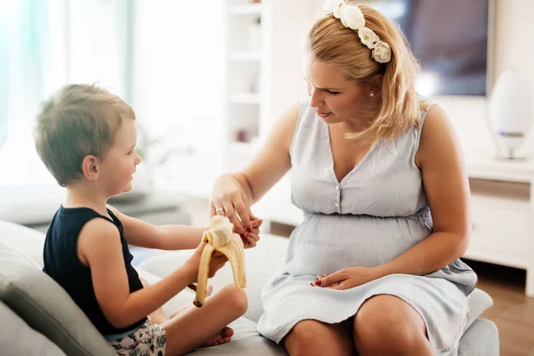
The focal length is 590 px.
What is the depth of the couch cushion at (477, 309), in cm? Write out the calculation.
Endpoints: (465, 327), (493, 302)
True span ≈ 10.3 cm
Span in pixels = √((493 − 465)² + (327 − 302)²) = 38 px
Distance = focal length × true span ÷ span in pixels = 590 × 10.3 ÷ 38 = 159.9 cm
